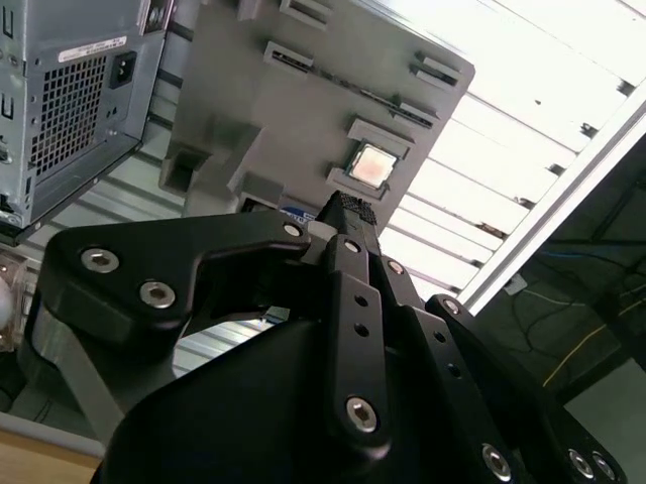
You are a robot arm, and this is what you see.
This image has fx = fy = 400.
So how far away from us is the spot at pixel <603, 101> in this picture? 33.3cm
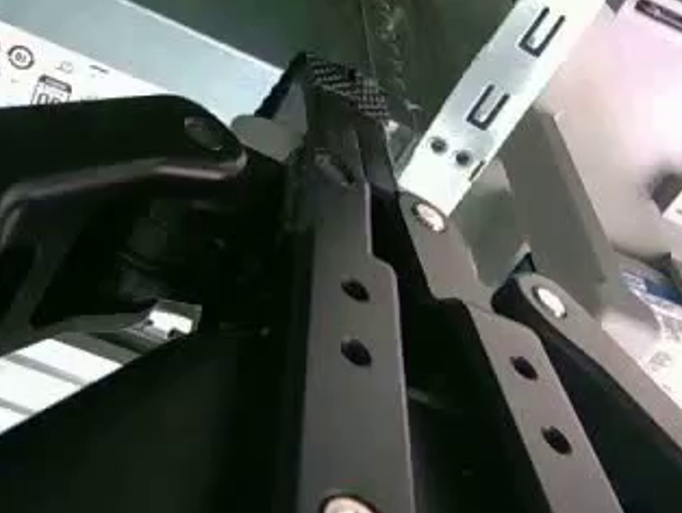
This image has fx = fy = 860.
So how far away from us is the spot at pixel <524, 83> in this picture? 20.1cm
